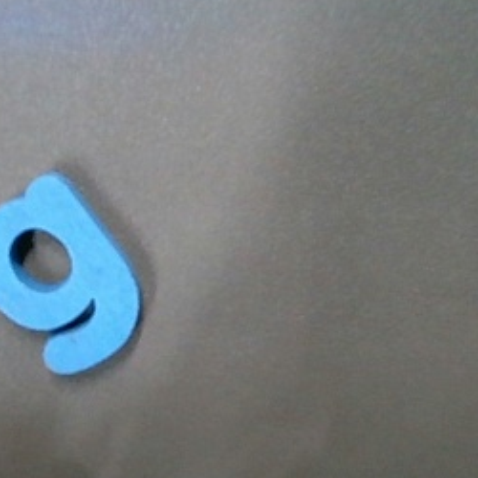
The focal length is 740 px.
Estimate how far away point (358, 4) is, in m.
0.13
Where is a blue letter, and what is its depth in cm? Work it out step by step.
Location: (90, 308)
Endpoints: (4, 205), (114, 352)
Size in the image = √((114 - 4)² + (352 - 205)²) = 184 px
True size ≈ 3.2 cm
Distance = focal length × true size / size in the image = 740 × 3.2 / 184 = 12.9 cm
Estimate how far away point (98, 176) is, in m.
0.13
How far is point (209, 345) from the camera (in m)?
0.14
